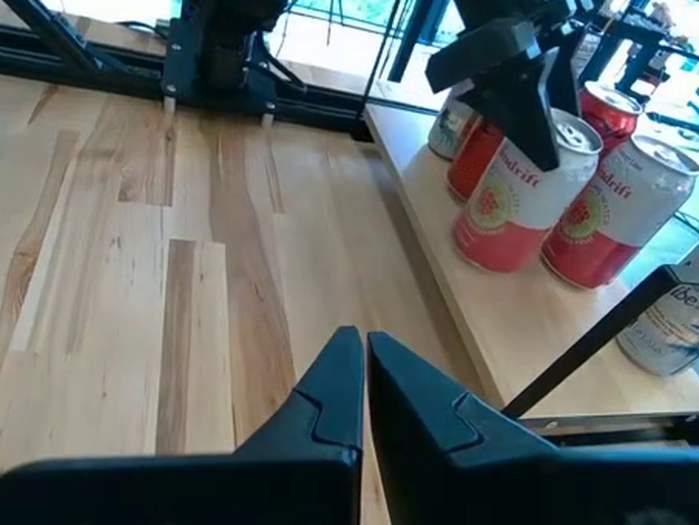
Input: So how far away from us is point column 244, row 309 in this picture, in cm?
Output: ~36.7 cm
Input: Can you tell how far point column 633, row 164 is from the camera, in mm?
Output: ~376 mm
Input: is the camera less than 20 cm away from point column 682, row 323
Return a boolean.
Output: false
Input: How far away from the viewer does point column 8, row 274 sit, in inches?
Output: ~12.8 in
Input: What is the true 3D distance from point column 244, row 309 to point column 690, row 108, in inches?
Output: ~177.3 in
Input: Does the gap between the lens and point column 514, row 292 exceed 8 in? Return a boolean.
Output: true
